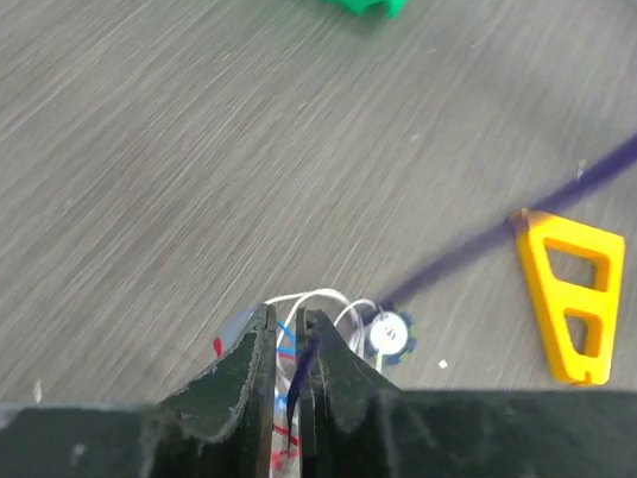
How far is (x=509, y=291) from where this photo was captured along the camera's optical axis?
380mm

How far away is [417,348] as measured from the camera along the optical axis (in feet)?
1.106

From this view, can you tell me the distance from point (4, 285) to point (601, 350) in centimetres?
38.8

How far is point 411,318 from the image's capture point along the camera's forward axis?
343 mm

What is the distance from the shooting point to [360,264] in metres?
0.346

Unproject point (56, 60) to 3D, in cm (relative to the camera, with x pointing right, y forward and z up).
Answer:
(-16.8, 32.5, 11.4)

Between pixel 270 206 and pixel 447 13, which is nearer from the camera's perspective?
pixel 270 206

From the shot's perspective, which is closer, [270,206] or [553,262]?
[270,206]

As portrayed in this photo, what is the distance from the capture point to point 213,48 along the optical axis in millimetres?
369

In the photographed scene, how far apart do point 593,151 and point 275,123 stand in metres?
0.299

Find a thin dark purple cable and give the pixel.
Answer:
[631,148]

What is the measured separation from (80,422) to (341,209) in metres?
0.328

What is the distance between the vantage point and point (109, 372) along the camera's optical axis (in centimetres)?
26.9

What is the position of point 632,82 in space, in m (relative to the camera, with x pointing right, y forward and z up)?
(0.319, 0.533, 0.158)

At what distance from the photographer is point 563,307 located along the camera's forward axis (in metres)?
0.373

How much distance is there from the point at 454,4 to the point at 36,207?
39.7 centimetres

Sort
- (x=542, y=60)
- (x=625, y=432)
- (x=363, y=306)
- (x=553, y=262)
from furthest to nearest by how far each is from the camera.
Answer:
1. (x=542, y=60)
2. (x=553, y=262)
3. (x=363, y=306)
4. (x=625, y=432)

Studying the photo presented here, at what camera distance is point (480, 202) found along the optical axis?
0.402 meters
